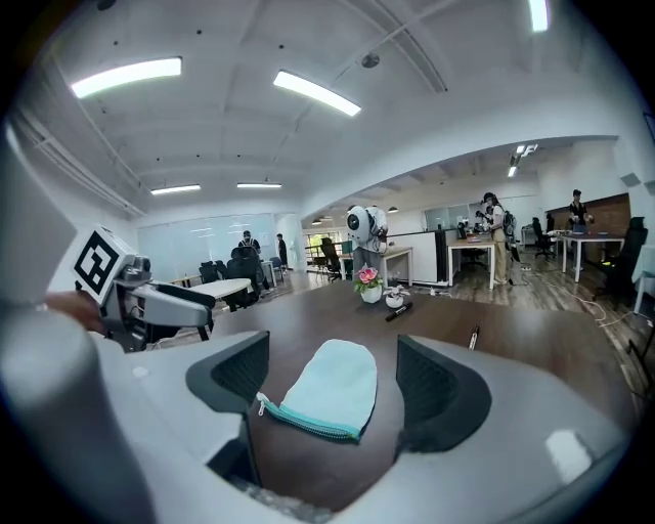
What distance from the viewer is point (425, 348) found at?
0.191 feet

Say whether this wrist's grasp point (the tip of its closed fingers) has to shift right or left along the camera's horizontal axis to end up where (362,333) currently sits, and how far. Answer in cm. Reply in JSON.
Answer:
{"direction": "right", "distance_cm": 10.2}

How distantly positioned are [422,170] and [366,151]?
1.271 meters

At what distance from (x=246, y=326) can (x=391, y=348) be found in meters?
0.517

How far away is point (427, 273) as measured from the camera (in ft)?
7.870

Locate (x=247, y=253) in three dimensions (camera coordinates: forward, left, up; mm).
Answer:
(2065, 1193, 95)

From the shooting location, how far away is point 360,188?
327.3 cm

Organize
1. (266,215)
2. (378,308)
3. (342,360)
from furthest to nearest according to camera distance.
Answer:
1. (266,215)
2. (378,308)
3. (342,360)

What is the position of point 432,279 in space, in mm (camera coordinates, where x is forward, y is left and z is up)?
(2341, -1740, -341)

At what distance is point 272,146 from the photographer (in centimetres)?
324.8

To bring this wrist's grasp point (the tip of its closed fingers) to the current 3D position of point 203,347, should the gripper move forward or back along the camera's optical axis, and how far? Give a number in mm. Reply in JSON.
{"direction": "back", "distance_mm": 53}

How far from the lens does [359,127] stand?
2789mm

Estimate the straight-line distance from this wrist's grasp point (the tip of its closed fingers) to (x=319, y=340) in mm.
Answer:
355

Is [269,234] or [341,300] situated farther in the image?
[269,234]

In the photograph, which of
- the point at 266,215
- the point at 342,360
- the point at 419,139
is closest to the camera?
the point at 342,360

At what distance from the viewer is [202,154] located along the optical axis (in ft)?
8.663

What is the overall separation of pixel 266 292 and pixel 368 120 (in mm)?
4620

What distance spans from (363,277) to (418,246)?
92.52 inches

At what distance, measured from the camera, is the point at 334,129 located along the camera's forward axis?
2934 millimetres

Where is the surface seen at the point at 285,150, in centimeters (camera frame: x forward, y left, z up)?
(349.6, 118.8, 287.7)

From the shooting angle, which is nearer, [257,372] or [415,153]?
[257,372]

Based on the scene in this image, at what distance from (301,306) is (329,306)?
13.4 centimetres

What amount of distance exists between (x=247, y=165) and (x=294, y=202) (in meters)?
2.146

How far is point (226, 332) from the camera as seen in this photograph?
489 millimetres

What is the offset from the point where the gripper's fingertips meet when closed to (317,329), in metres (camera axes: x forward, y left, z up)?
(0.374, 0.033, -0.174)

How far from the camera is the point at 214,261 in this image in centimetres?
389.1
